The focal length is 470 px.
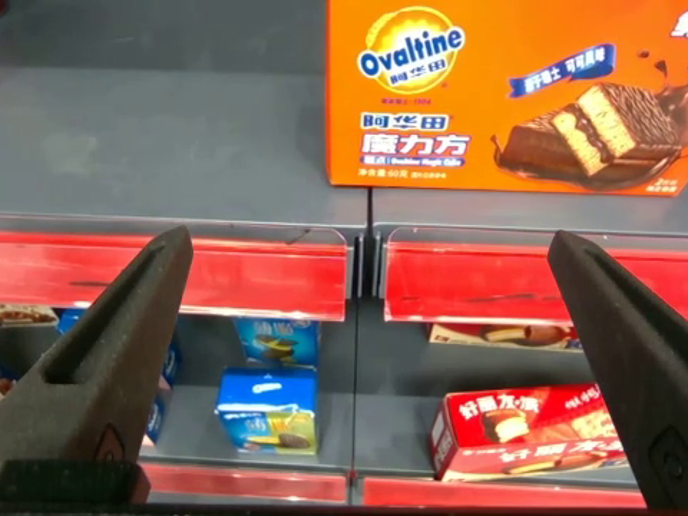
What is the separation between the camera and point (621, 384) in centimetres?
9.3

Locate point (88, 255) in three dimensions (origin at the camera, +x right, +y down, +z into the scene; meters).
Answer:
(-0.124, -0.001, 0.225)

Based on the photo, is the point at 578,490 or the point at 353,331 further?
the point at 353,331

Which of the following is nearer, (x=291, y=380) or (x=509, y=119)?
(x=509, y=119)

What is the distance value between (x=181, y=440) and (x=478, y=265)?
0.465 meters

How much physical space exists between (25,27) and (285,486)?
0.510 meters

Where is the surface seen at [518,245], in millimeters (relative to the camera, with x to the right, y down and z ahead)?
(80, -6, 216)

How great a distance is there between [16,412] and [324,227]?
6.45 inches

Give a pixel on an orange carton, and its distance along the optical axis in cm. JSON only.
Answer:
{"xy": [523, 93], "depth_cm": 19.4}

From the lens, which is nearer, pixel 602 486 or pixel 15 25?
pixel 15 25

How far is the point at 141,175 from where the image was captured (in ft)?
0.811

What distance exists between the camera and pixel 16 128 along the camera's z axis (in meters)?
0.275

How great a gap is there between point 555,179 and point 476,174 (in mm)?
39

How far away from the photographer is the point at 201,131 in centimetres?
27.0

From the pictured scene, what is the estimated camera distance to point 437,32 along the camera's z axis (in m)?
0.175

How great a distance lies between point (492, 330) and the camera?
0.601 meters

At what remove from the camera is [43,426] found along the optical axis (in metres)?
0.067

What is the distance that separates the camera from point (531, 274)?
0.218 metres
